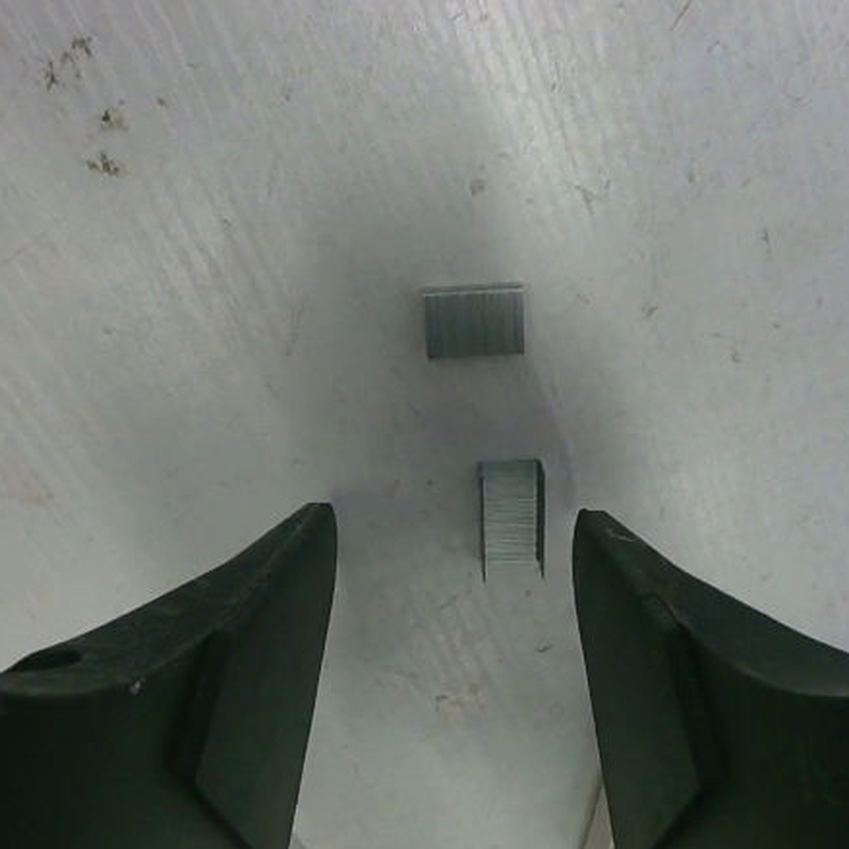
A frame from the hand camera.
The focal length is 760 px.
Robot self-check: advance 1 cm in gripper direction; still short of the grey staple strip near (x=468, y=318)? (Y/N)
Y
